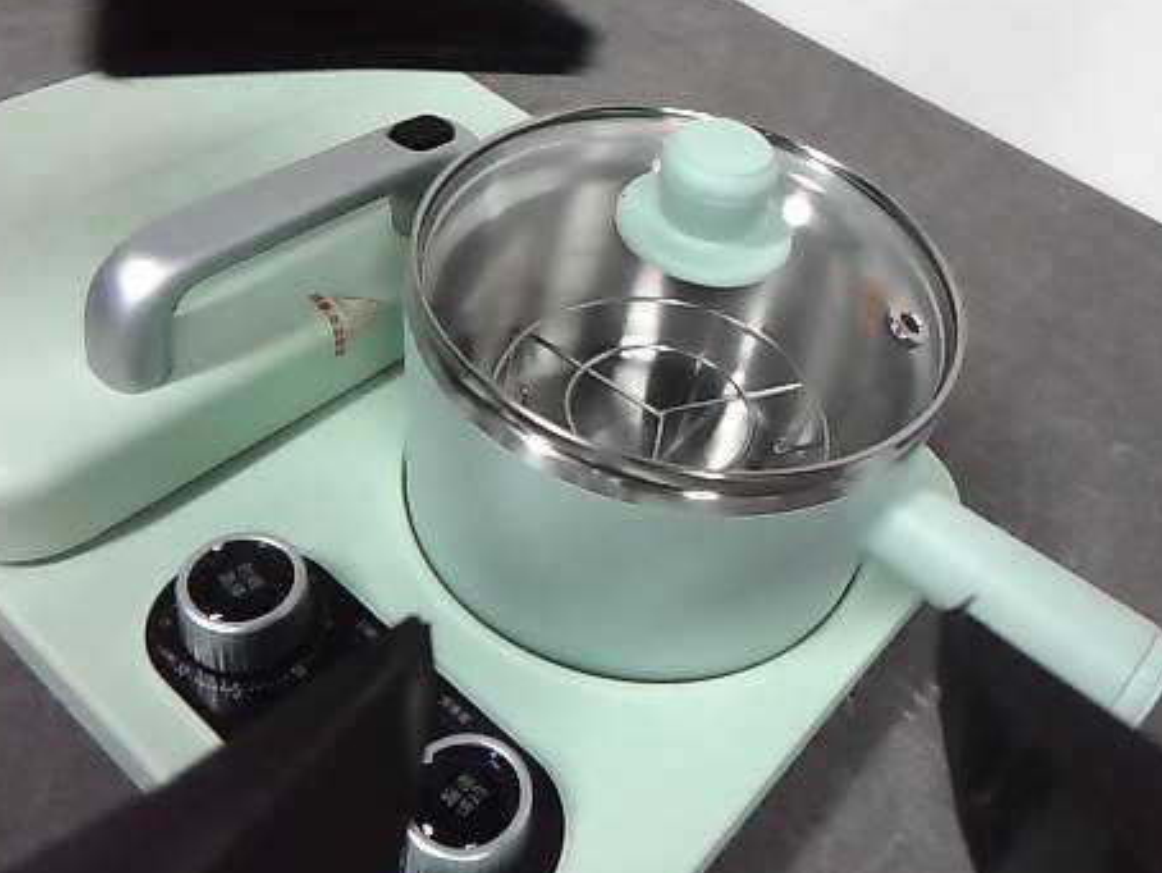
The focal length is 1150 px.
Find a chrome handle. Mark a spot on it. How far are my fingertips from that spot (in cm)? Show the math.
Where the fingertips would meet: pixel (692, 652), depth ~ 12.3 cm
Chrome handle: pixel (136, 290), depth ~ 31.4 cm
Ahead = object depth - fingertip depth = 31.4 - 12.3 = 19.1 cm
Right of the fingertips ~ -14.9 cm
Down from the fingertips ~ -5.3 cm
Straight-line distance = sqrt(ahead**2 + right**2 + down**2) = sqrt(19.1**2 + (-14.9)**2 + (-5.3)**2) = 24.8 cm
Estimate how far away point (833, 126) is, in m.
0.680
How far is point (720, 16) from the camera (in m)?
0.755
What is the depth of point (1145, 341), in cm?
58.3
